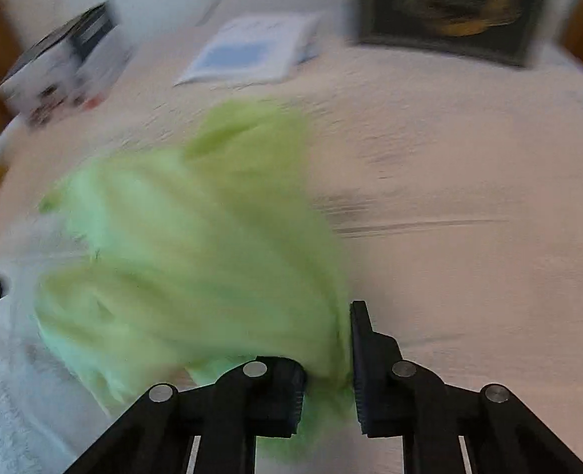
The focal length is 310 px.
Question: By what amount is the spot at [363, 194] deeper than the spot at [373, 315]? Answer in millimeters.
Answer: 39

Question: What's the distance to the spot at [192, 198] from the camera position? Answer in millimeters.
Answer: 148

Question: Camera-wise, the spot at [72, 159] or the spot at [219, 155], which is closer?
Answer: spot at [219, 155]

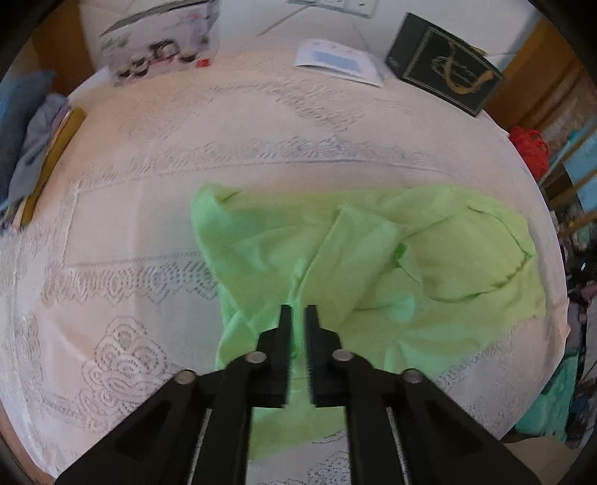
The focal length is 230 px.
Question: By what amount is the spot at [456, 193] deeper than the spot at [302, 234]? Answer in millimeters.
Answer: 54

Question: What's the distance to the spot at [488, 183] from the camera position? Answer in millimeters.
Answer: 290

Question: Camera-wise, the spot at [316, 203] or the spot at [321, 426], which is closer?
Answer: spot at [321, 426]

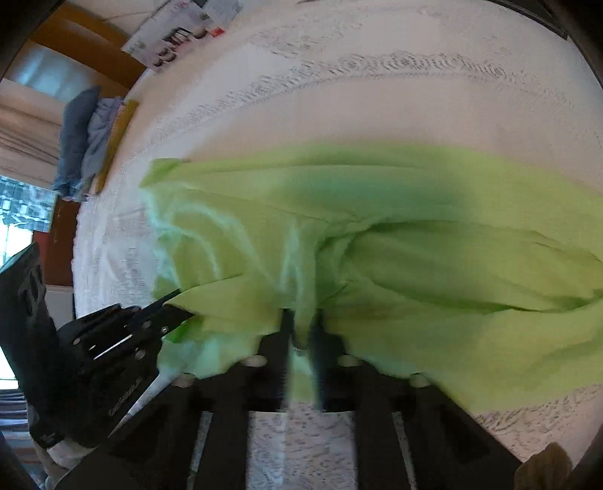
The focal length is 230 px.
Question: By what amount is the spot at [267, 246] deeper than the spot at [466, 288]? Answer in millimeters.
Answer: 33

Question: What's the distance to the spot at [411, 179] from the camera position? Answer in millimeters.
Answer: 105

Question: Camera-wise, the spot at [376, 349] or the spot at [262, 349], which is closer?
Answer: spot at [262, 349]

